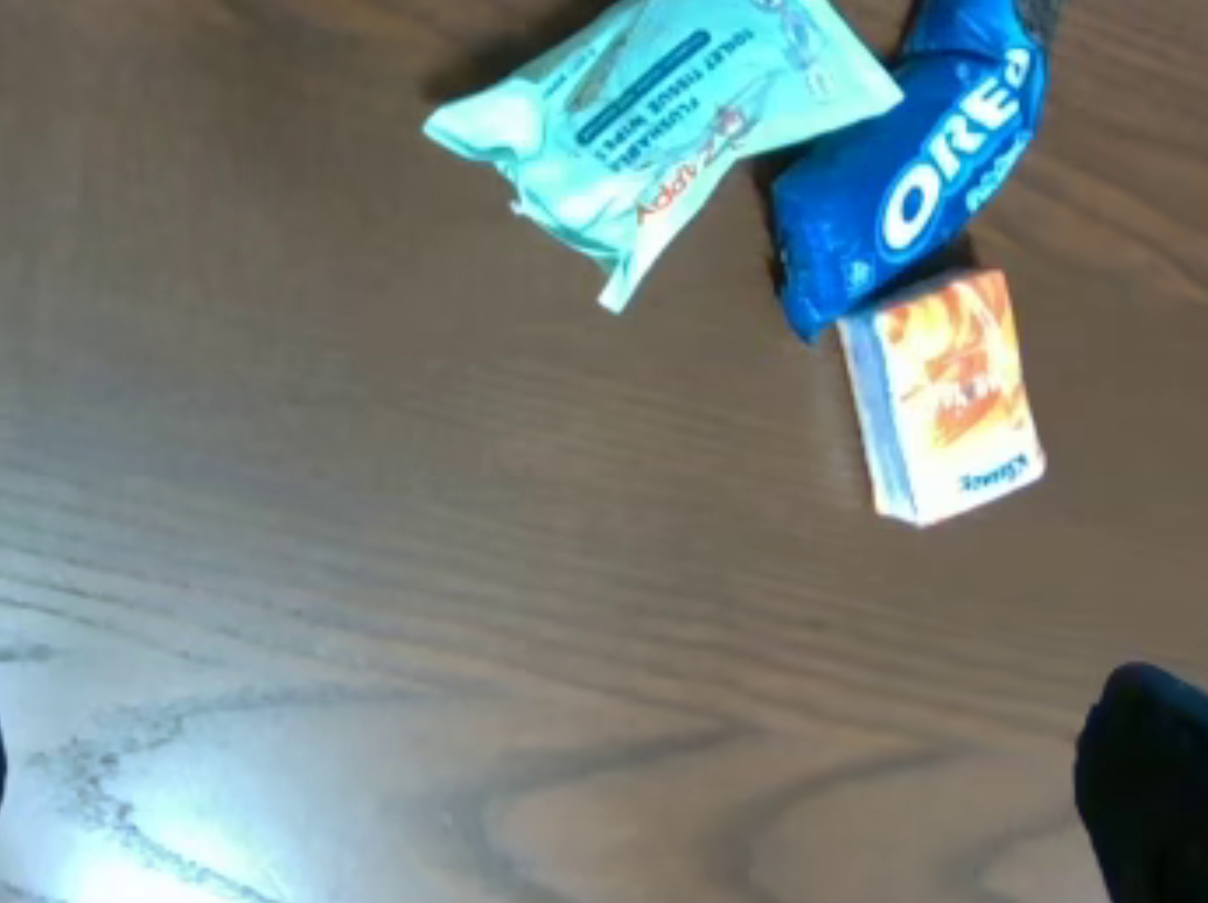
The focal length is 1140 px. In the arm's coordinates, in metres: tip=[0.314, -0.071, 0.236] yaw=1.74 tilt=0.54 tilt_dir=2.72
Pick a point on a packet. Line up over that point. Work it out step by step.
Packet: at (723, 64)
Going straight down, the gripper lands at: (256, 426)
Offset right in the image ≈ 0.122 m
Offset up in the image ≈ 0.104 m
Image right, in the arm's axes = (cos(yaw), sin(yaw)) = (cos(1.74), sin(1.74)) = (-0.168, 0.986)
Image up, in the arm's axes = (-sin(yaw), cos(yaw)) = (-0.986, -0.168)
Move = offset right * image right + offset up * image up = 0.122 * (-0.168, 0.986) + 0.104 * (-0.986, -0.168) = (-0.123, 0.103) m
Target = tip + move = (0.314, -0.071) + (-0.123, 0.103) = (0.191, 0.032) m
Distance to move = sqrt((-0.123)^2 + 0.103^2) = 0.160 m
Already lined up (within 0.02 m)? 0.160 >= 0.02, so no
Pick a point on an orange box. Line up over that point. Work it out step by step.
Orange box: at (933, 358)
Going straight down, the gripper lands at: (256, 426)
Offset right in the image ≈ 0.206 m
Offset up in the image ≈ 0.021 m
Image right, in the arm's axes = (cos(yaw), sin(yaw)) = (cos(1.74), sin(1.74)) = (-0.168, 0.986)
Image up, in the arm's axes = (-sin(yaw), cos(yaw)) = (-0.986, -0.168)
Move = offset right * image right + offset up * image up = 0.206 * (-0.168, 0.986) + 0.021 * (-0.986, -0.168) = (-0.055, 0.200) m
Target = tip + move = (0.314, -0.071) + (-0.055, 0.200) = (0.259, 0.129) m
Distance to move = sqrt((-0.055)^2 + 0.200^2) = 0.207 m
Already lined up (within 0.02 m)? 0.207 >= 0.02, so no
